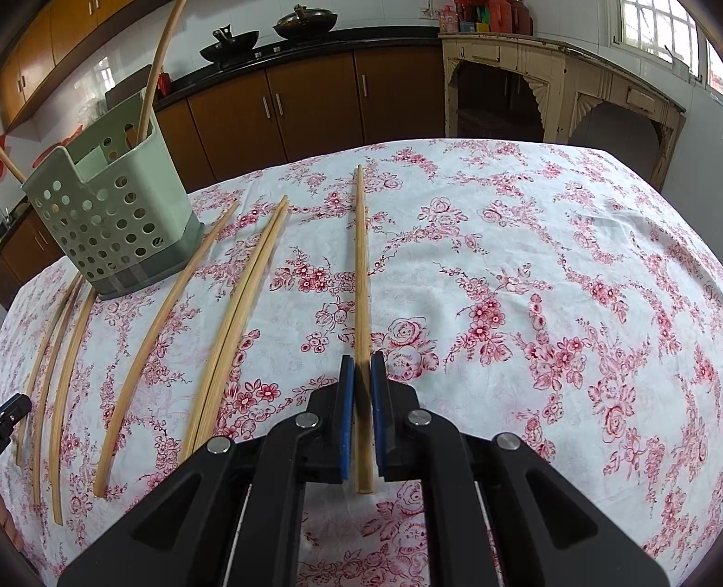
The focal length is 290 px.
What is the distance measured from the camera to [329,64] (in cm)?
92.0

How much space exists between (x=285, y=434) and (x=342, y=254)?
0.130 m

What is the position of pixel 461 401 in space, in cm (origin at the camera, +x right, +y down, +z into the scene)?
(4.4, 4.8, 11.4)

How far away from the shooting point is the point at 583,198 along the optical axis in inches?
8.38

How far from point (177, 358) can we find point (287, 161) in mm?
1319

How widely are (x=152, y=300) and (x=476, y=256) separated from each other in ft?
0.778

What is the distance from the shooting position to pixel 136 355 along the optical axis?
146 mm

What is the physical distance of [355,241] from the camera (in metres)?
0.192

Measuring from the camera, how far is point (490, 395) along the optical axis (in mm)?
113

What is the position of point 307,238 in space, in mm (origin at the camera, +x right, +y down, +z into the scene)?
(-39, -39, 200)

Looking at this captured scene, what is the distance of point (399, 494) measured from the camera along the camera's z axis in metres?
0.092

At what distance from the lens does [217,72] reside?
1092mm

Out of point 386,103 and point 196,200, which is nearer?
point 196,200

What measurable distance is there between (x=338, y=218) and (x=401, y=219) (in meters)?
0.047

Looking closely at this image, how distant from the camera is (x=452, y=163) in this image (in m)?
0.260

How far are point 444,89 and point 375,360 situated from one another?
135.7 cm

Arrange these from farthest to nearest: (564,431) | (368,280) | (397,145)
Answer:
(397,145)
(368,280)
(564,431)

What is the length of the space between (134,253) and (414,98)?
52.78 inches

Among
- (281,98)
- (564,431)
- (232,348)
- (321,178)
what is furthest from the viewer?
(281,98)

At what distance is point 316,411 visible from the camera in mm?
87

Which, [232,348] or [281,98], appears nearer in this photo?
[232,348]

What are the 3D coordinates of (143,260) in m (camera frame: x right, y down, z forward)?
(-0.172, -0.026, 0.177)

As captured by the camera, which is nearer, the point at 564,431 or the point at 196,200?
the point at 564,431
